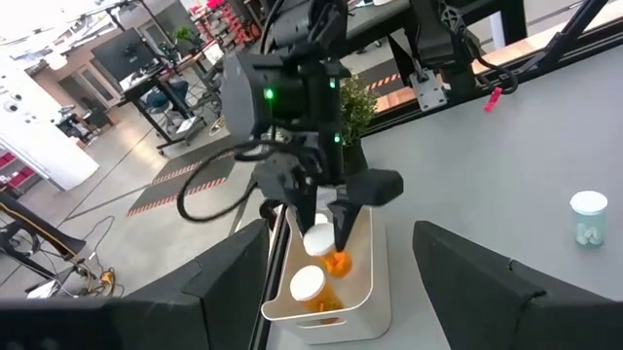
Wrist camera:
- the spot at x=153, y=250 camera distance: 2.53 metres.
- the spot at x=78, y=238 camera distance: 3.41 metres.
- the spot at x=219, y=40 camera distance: 4.30 metres.
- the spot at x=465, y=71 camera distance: 0.58 metres.
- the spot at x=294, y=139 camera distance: 0.34 metres.
